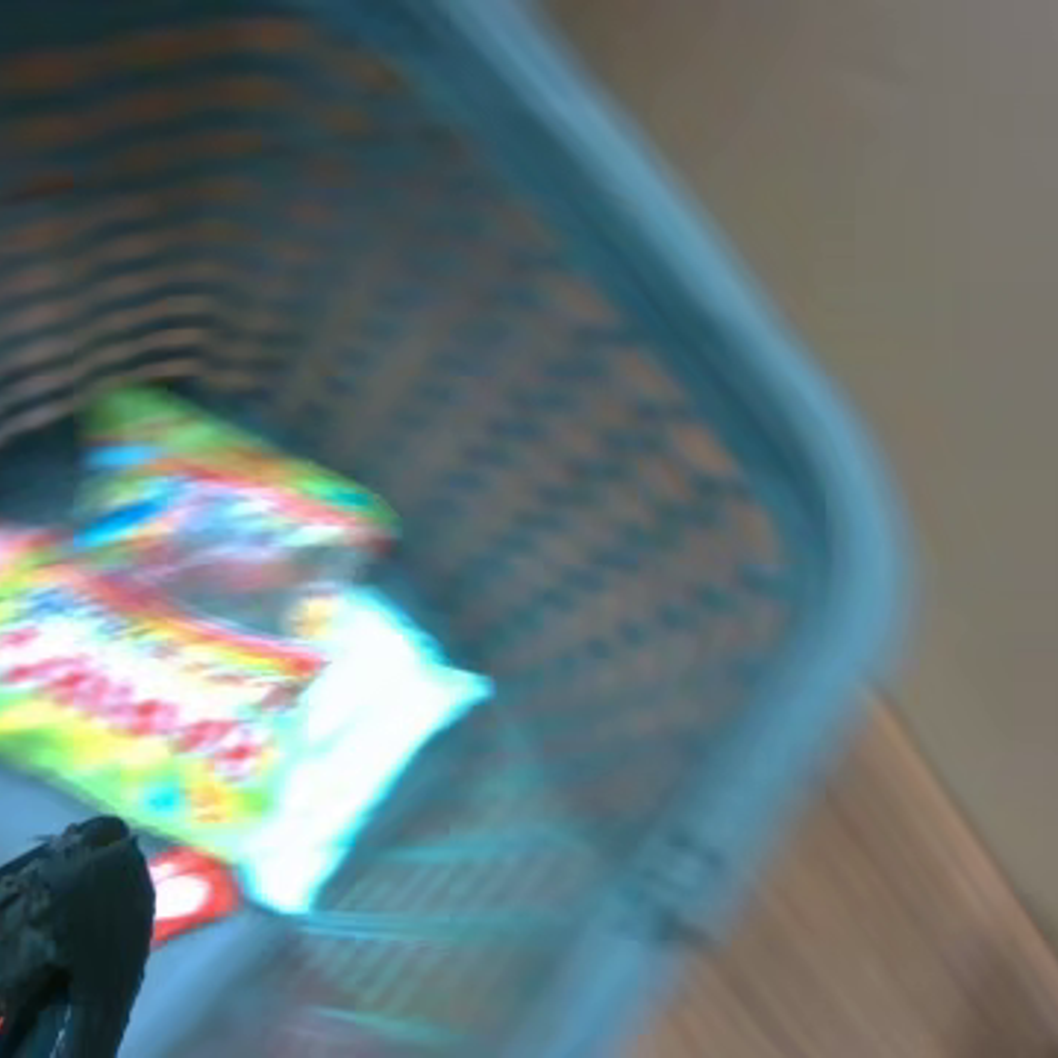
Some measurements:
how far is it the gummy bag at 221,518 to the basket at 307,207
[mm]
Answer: Around 142 mm.
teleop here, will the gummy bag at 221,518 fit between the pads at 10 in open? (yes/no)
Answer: Yes.
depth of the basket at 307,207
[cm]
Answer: Around 37.0 cm.
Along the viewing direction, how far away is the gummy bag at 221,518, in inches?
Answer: Around 16.5 in.
